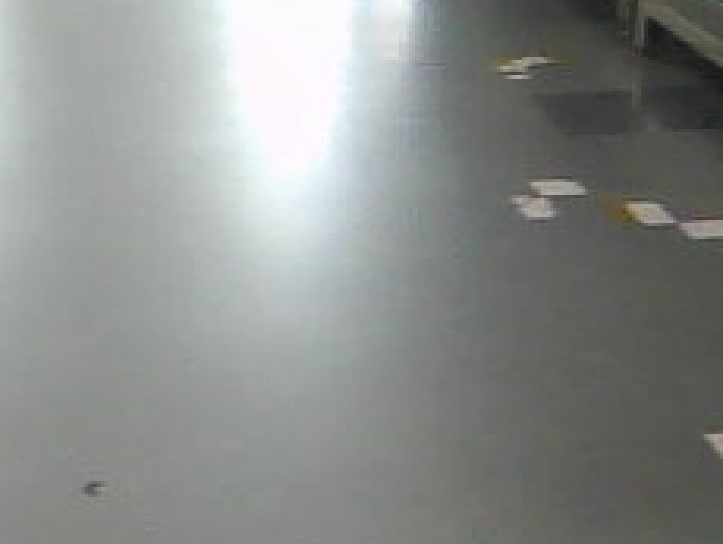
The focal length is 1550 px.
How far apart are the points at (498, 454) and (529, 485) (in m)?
0.074
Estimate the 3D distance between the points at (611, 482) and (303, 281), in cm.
53.1
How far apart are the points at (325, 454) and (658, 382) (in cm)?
43.5
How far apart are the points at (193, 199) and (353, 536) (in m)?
0.810
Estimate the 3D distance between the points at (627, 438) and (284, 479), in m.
0.381
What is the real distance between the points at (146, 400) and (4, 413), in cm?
16.3
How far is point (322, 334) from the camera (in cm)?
192.9
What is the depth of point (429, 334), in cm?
187.3
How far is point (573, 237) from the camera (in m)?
2.169
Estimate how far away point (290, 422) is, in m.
1.742
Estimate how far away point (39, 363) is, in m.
1.863
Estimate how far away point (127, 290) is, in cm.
203.0
